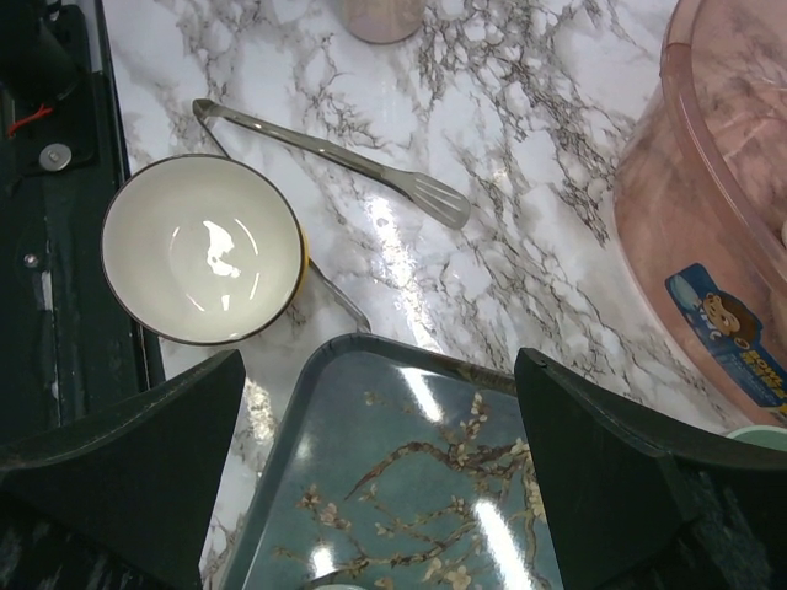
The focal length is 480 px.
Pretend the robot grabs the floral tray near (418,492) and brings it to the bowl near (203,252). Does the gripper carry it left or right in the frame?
left
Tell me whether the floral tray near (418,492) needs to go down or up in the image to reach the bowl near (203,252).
up
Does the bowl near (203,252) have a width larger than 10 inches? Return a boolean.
false
